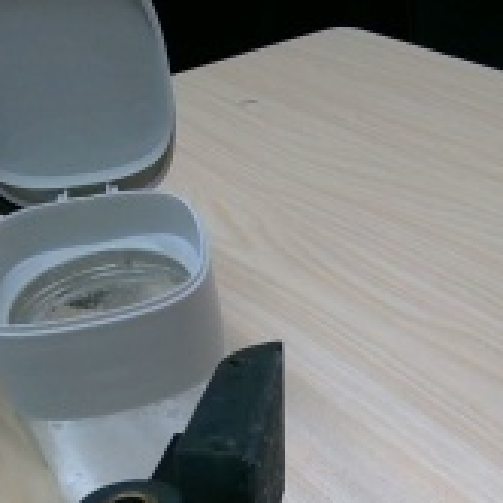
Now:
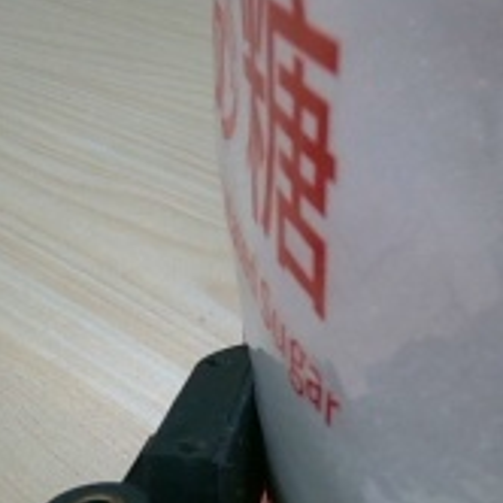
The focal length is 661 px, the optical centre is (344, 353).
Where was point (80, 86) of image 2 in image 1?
[392, 220]
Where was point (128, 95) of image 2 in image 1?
[432, 231]
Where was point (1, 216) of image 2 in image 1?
[369, 345]
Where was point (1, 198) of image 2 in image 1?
[364, 328]
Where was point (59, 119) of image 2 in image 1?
[385, 254]
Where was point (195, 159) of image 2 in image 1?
[499, 299]
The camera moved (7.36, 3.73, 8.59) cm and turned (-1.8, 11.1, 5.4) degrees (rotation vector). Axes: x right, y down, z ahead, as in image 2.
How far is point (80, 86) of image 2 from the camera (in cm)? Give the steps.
Same point in image 1: (392, 220)
Lens distortion: small
With the camera's turn undone = (392, 220) rotated by (1.8, -11.1, -5.4) degrees = (250, 199)
Shift in x = 250 - 80 = 170 px
Pixels from centre = 250 - 344 = -94 px
Depth = (focal length × move right - pixels from centre × move ahead) / shift = (661 × 7.36 - (-94) × 8.59) / 170 = (4864.96 - (-807.46)) / 170 = 5672.42 / 170 = 33.4 cm
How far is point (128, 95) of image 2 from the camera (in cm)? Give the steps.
Same point in image 1: (432, 231)
Lens distortion: small
With the camera's turn undone = (432, 231) rotated by (1.8, -11.1, -5.4) degrees = (291, 208)
Shift in x = 291 - 128 = 163 px
Pixels from centre = 291 - 344 = -53 px
Depth = (focal length × move right - pixels from centre × move ahead) / shift = (661 × 7.36 - (-53) × 8.59) / 163 = (4864.96 - (-455.27)) / 163 = 5320.23 / 163 = 32.6 cm
